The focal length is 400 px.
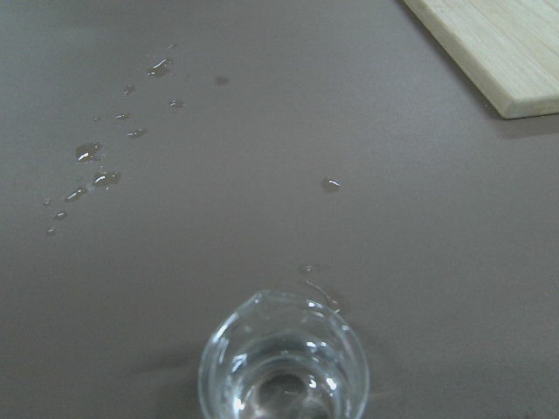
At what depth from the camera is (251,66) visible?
34.8cm

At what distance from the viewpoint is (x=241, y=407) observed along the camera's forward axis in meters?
0.16

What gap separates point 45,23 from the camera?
0.42 meters

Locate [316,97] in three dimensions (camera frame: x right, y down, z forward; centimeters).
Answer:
(2.8, -8.7, 31.5)

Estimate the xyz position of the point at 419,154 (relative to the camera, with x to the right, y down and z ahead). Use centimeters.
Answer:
(9.2, -3.5, 26.8)

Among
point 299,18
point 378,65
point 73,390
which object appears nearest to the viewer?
point 73,390

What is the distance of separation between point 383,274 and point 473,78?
197mm

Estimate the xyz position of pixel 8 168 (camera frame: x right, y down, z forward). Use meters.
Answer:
(-0.185, -0.027, 0.274)

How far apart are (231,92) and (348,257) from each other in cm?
17.5

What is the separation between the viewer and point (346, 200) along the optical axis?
0.802 ft

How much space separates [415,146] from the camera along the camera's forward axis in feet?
0.90

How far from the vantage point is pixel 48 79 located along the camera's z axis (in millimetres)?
346

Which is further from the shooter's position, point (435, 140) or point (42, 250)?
point (435, 140)

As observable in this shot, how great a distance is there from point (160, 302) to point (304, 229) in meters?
0.09

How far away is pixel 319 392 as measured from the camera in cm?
17.1

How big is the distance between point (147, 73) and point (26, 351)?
0.792 feet

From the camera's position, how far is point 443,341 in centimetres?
18.6

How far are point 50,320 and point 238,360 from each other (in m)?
0.11

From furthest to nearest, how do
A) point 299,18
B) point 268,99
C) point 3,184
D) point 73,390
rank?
point 299,18 > point 268,99 > point 3,184 > point 73,390

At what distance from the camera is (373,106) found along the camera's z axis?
30.5 centimetres

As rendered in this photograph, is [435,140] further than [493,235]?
Yes

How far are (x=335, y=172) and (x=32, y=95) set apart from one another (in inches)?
10.17

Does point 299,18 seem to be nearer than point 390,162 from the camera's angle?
No
